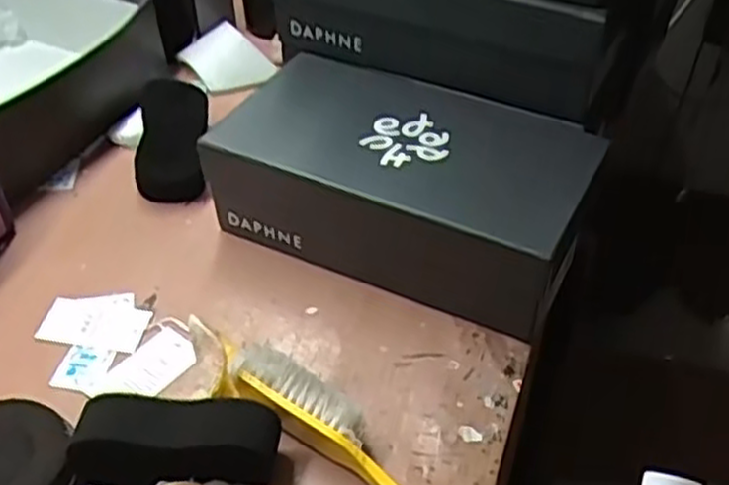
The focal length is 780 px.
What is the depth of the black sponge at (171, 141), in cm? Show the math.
Edge pixels: (172, 78), (166, 203)
Real size ≈ 11.6 cm
Size in the image = √((172 − 166)² + (203 − 78)²) = 125 px
Depth = focal length × real size ÷ size in the image = 780 × 11.6 ÷ 125 = 72.4 cm
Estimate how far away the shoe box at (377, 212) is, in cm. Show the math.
Edge pixels: (208, 130), (564, 259)
Real size ≈ 31.9 cm
Size in the image = √((564 − 208)² + (259 − 130)²) = 379 px
Depth = focal length × real size ÷ size in the image = 780 × 31.9 ÷ 379 = 65.7 cm
